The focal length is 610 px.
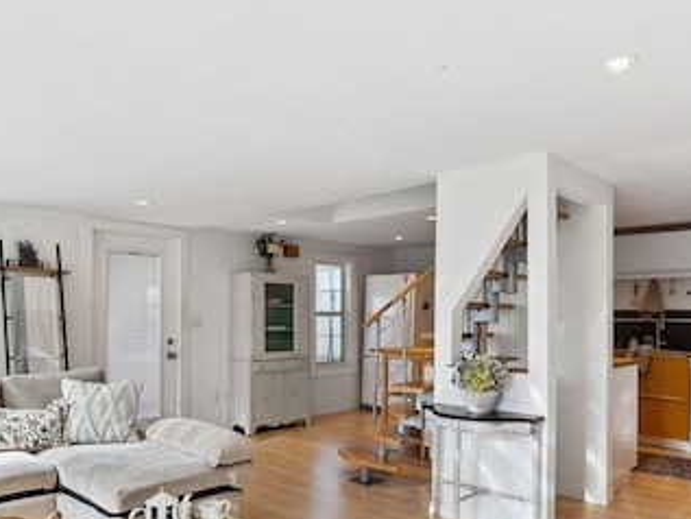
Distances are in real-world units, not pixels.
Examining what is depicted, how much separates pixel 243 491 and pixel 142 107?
99.5 inches

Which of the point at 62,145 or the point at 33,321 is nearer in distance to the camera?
the point at 62,145

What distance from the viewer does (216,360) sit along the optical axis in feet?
21.3

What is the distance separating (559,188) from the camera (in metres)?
3.83

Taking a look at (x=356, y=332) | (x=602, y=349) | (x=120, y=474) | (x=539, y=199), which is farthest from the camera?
(x=356, y=332)

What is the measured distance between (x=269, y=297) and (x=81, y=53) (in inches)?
188

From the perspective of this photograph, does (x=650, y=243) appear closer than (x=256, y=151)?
No

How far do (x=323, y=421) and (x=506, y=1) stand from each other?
5903 millimetres

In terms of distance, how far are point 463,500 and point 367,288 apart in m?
4.49

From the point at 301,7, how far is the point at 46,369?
13.7 feet

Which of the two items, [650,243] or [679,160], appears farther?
[650,243]

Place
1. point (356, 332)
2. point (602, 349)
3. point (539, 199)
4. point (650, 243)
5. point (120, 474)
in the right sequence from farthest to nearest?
point (356, 332) → point (650, 243) → point (602, 349) → point (539, 199) → point (120, 474)

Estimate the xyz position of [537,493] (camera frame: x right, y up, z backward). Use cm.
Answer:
(108, -134, -345)

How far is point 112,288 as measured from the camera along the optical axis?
5653 millimetres

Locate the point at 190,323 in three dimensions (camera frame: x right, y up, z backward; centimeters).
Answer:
(-162, -68, -624)

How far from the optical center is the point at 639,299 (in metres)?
6.59

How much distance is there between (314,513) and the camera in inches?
149

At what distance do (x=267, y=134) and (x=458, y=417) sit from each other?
192 centimetres

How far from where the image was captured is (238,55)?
218 centimetres

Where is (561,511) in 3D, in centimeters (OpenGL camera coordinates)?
(140, -166, -397)

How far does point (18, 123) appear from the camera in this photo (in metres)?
2.83

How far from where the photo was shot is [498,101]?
2.73 m

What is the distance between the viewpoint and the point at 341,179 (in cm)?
414
